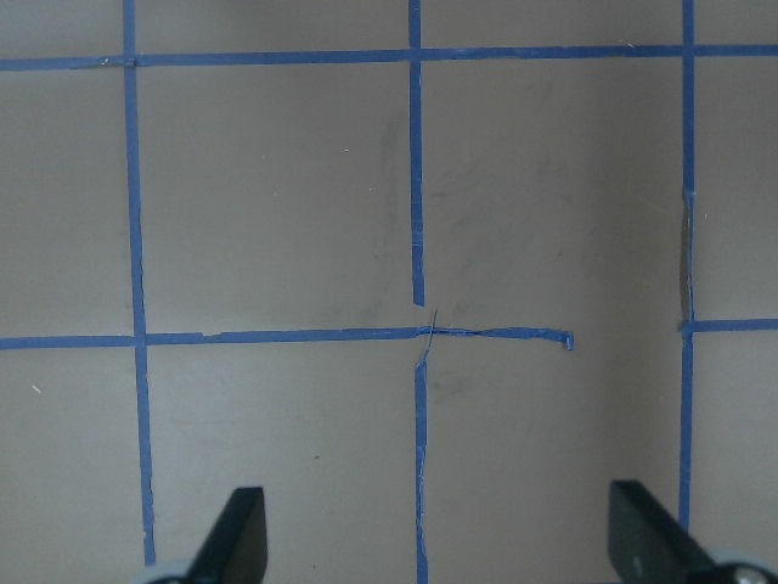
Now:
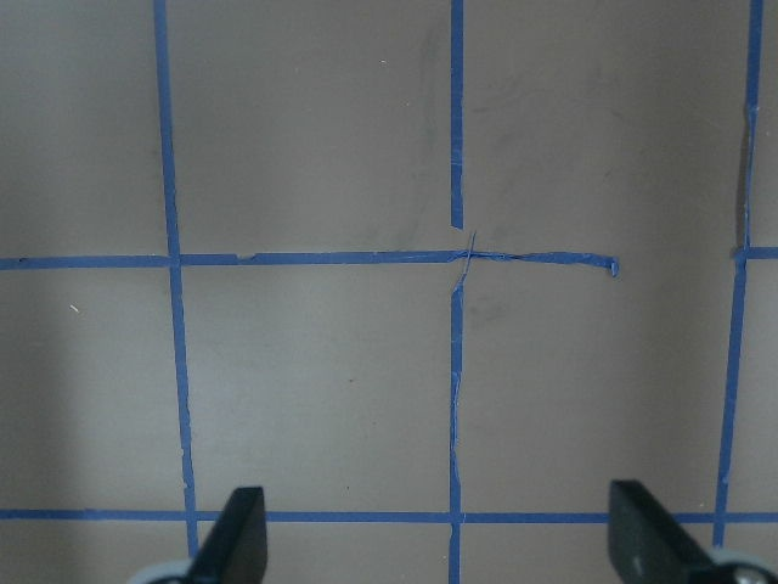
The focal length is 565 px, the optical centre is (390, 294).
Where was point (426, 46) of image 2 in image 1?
[386, 136]
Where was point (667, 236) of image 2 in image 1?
[618, 312]
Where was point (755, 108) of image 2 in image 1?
[692, 193]
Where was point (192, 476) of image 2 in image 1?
[154, 559]
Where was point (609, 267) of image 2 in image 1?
[565, 341]
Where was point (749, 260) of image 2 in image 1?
[695, 333]
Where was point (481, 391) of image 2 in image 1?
[446, 464]
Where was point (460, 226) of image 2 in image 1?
[422, 304]
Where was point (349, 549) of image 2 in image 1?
out of view
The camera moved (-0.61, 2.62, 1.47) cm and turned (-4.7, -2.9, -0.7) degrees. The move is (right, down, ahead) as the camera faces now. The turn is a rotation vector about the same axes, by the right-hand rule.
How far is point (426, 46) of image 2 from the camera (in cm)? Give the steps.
In image 1: (386, 136)
Lens distortion: small
With the camera's turn undone = (386, 136) rotated by (4.7, 2.9, 0.7) degrees = (417, 85)
Disparity in y = 85 - 46 = 39 px
Pixels from centre = 85 - 294 = -209 px
Depth = (focal length * move down - pixels from centre * move ahead) / disparity = (565 * 2.62 - (-209) * 1.47) / 39 = (1480.3 - (-307.23)) / 39 = 1787.53 / 39 = 45.8 cm
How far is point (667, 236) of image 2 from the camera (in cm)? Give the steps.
In image 1: (618, 312)
Lens distortion: small
With the camera's turn undone = (618, 312) rotated by (4.7, 2.9, 0.7) degrees = (652, 269)
Disparity in y = 269 - 236 = 33 px
Pixels from centre = 269 - 294 = -25 px
Depth = (focal length * move down - pixels from centre * move ahead) / disparity = (565 * 2.62 - (-25) * 1.47) / 33 = (1480.3 - (-36.75)) / 33 = 1517.05 / 33 = 46.0 cm
